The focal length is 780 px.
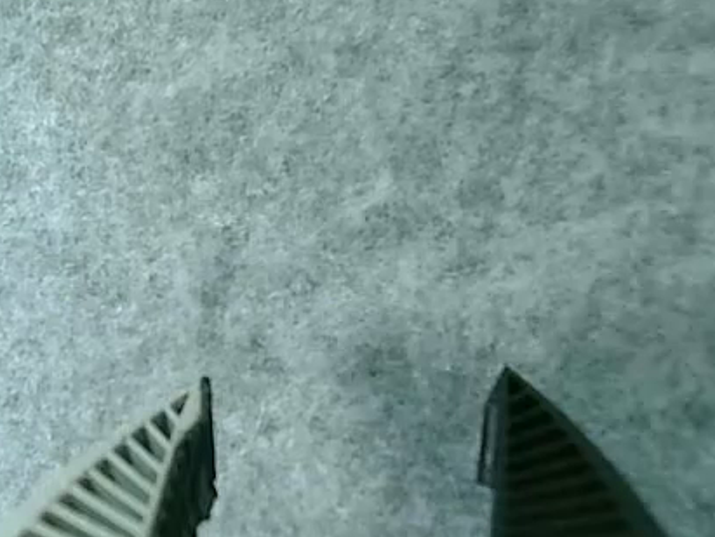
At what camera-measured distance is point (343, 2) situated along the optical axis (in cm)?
16.2

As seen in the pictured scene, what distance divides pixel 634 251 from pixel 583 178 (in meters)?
0.015

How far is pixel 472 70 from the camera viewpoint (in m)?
0.152

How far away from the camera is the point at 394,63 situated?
157mm

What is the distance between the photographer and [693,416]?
13.1cm

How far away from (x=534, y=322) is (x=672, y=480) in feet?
0.107

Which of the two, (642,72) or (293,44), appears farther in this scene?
(293,44)

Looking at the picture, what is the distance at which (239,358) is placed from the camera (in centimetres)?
15.8

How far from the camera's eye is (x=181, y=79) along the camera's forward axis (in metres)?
0.172

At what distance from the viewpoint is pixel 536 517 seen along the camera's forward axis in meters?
0.089

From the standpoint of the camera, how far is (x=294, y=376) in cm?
15.3

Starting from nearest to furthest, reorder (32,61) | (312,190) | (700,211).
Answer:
1. (700,211)
2. (312,190)
3. (32,61)

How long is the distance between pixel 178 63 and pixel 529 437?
0.115m

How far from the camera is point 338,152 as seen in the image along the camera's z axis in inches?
6.21

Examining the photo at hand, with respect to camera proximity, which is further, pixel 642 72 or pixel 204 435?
pixel 642 72

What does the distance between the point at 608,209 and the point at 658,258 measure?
1.2 cm

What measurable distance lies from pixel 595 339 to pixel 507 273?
19mm

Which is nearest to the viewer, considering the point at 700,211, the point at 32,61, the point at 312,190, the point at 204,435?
the point at 204,435

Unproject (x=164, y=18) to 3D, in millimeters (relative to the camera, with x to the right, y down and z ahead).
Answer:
(-44, -57, 177)

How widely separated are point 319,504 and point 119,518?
0.066 meters

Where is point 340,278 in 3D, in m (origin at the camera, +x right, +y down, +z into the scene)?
(-0.003, 0.002, 0.154)

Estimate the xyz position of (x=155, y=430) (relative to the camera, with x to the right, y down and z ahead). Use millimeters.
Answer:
(-27, 22, 104)
